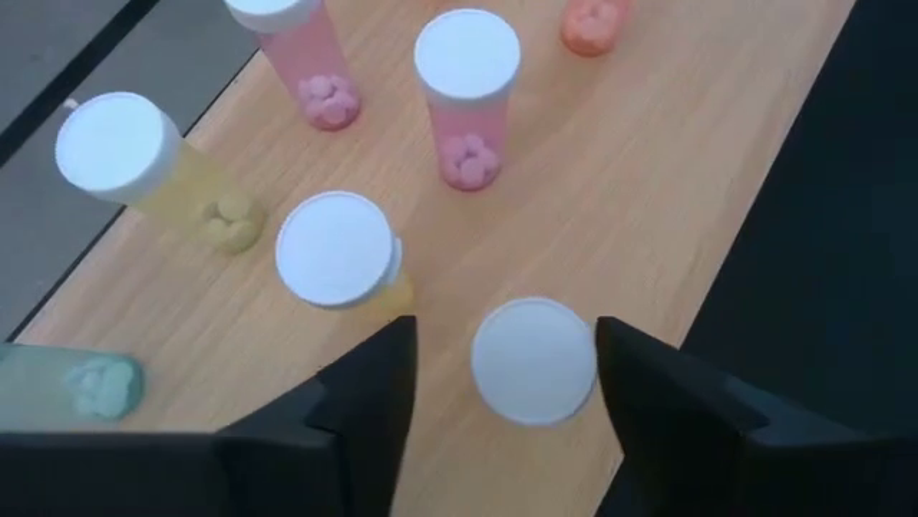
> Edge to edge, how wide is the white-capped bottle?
2.7 centimetres
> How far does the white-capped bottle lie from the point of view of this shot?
9.9 centimetres
